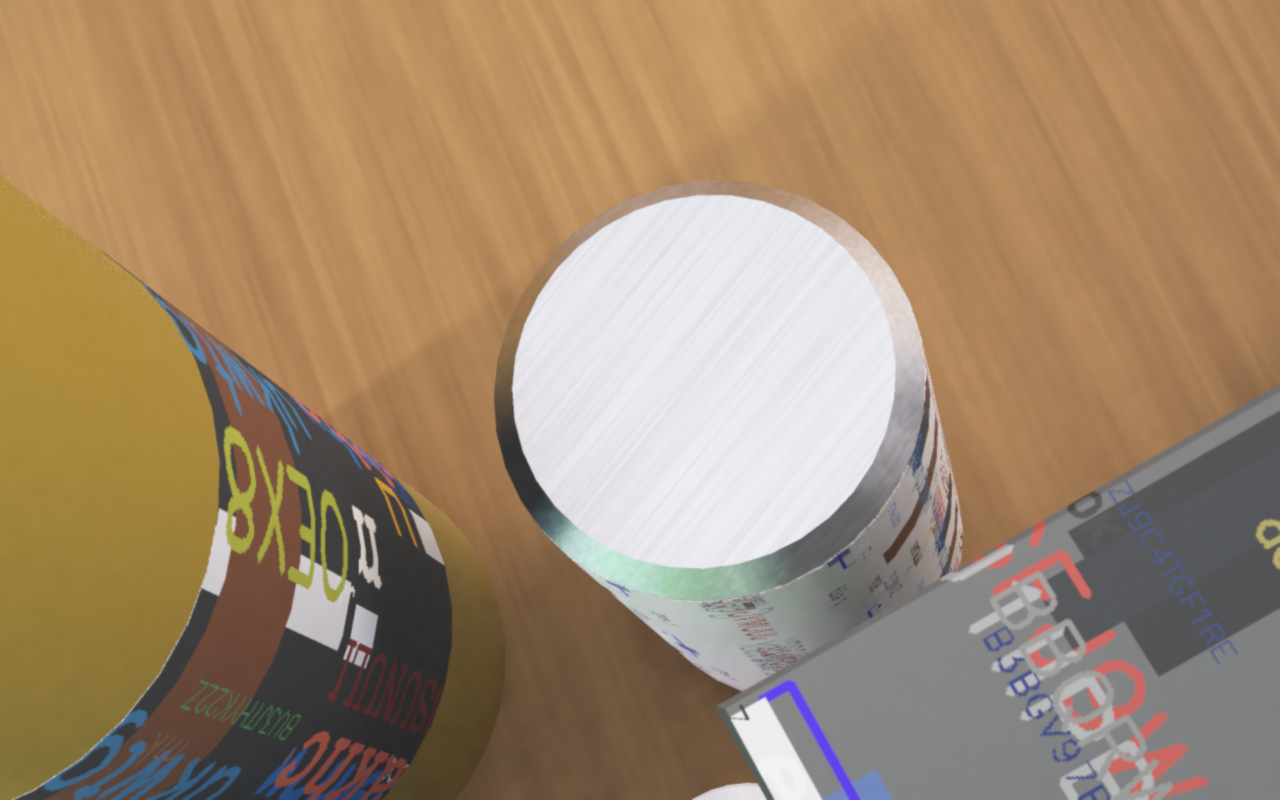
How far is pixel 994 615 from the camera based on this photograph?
0.203 metres

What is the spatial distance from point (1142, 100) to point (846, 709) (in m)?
0.269

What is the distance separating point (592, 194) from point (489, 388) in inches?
1.90

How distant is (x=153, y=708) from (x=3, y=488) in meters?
0.065

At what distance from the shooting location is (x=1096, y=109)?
443mm

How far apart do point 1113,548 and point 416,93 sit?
0.986 ft

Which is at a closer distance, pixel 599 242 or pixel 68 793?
pixel 68 793

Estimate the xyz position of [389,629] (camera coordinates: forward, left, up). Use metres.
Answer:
(0.362, 0.043, -0.039)

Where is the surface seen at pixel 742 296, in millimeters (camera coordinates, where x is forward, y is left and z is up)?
(317, -15, 16)

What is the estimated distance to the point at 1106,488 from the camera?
0.670 ft

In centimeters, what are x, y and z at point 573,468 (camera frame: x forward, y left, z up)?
(31.5, 1.0, -1.0)

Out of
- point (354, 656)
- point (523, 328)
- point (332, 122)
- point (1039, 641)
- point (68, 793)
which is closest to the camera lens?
point (1039, 641)

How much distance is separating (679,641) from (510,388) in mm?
69

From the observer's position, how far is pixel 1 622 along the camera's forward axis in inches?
9.56

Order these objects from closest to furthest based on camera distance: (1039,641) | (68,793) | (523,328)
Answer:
(1039,641)
(68,793)
(523,328)

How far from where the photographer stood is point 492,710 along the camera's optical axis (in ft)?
1.406

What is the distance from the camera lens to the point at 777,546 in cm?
30.6

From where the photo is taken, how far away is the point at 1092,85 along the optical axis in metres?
0.444

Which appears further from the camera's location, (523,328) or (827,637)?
(827,637)

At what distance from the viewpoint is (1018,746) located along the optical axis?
199 millimetres

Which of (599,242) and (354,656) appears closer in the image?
(599,242)

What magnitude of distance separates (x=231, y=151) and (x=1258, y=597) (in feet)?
1.077

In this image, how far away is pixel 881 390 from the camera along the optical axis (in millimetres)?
309
